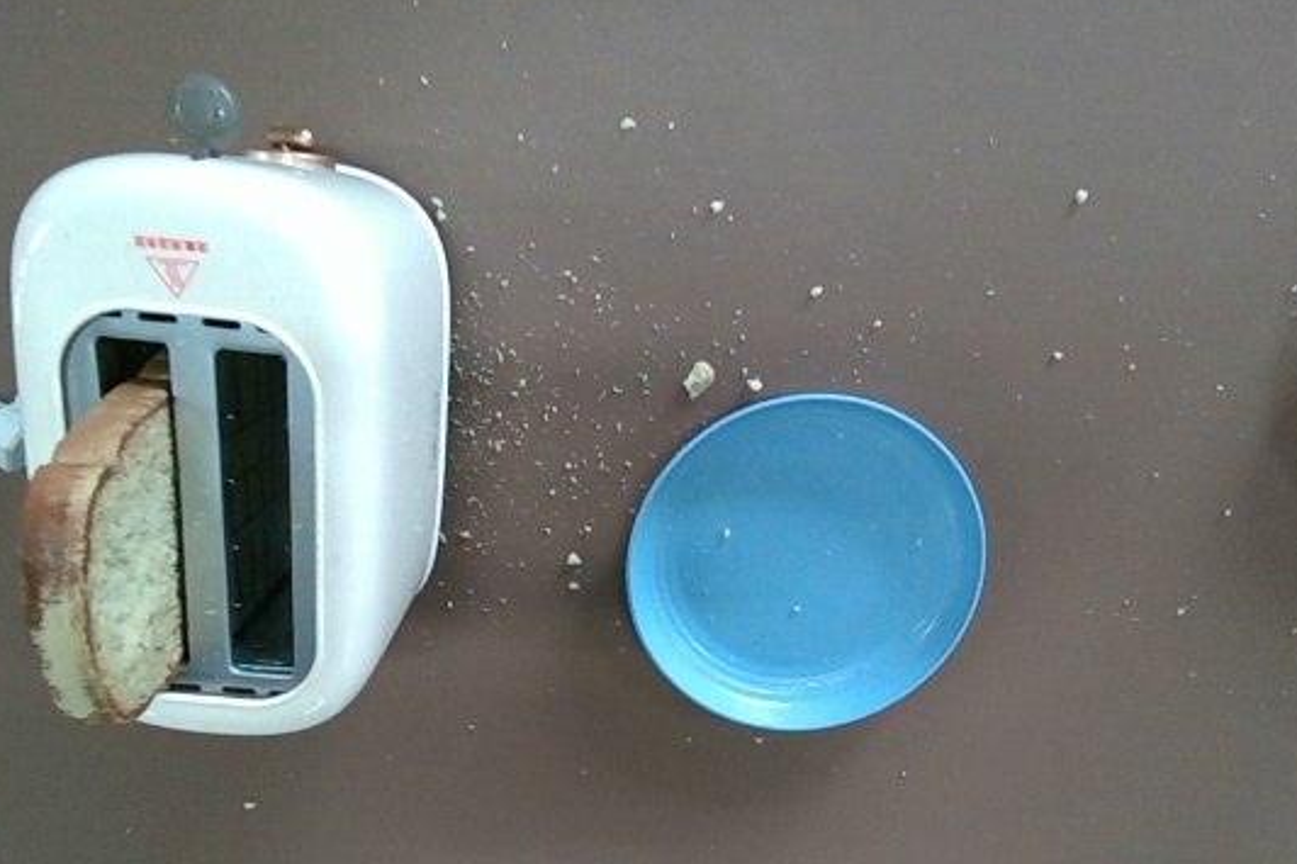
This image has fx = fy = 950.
With the gripper opened to 26 centimeters, will the blue plate fit between the fingers?
Options: No | Yes
Answer: Yes
Estimate depth: the blue plate.
Options: 34 centimeters | 22 centimeters | 82 centimeters | 53 centimeters
Answer: 53 centimeters
